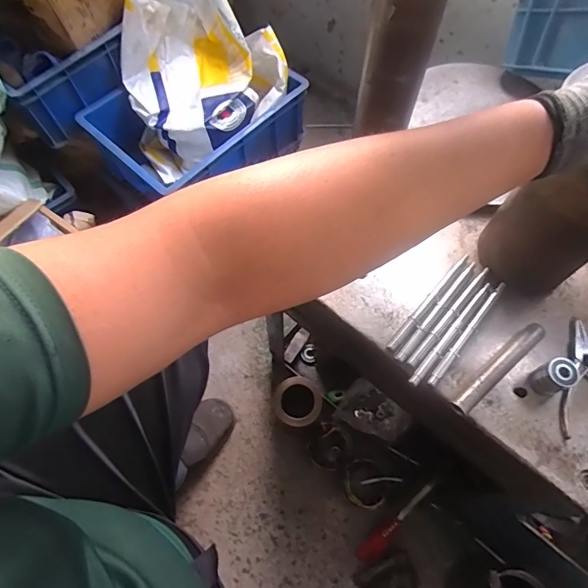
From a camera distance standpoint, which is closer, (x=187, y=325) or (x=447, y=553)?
(x=187, y=325)

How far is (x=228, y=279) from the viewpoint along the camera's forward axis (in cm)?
25.6

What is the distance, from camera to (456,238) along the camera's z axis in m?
0.569

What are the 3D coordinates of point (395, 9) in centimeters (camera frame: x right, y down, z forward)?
(8.9, -24.8, 38.1)

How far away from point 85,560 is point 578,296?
1.888 ft

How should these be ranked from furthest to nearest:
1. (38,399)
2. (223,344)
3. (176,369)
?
(223,344), (176,369), (38,399)

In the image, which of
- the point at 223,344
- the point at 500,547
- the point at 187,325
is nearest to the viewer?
the point at 187,325

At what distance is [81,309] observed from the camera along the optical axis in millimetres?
223

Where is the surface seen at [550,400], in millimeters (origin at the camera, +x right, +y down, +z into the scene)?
(283, 117, 481)

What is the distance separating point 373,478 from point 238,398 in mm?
310

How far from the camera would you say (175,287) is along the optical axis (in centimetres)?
24.1

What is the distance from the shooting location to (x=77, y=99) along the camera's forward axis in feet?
2.855

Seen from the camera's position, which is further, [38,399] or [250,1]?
[250,1]

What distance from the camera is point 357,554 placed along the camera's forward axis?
78.8 centimetres

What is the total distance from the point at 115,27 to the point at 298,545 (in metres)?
1.031

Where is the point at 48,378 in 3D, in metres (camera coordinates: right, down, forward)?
(-0.122, 0.042, 0.217)

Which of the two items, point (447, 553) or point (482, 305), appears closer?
point (482, 305)

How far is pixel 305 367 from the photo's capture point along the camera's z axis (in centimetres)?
93.9

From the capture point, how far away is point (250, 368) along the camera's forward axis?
94.3 centimetres

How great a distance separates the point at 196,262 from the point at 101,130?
0.827 meters

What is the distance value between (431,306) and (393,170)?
0.281 meters

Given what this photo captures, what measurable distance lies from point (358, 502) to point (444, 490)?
16.3 cm

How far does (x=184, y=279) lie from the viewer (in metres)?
0.243
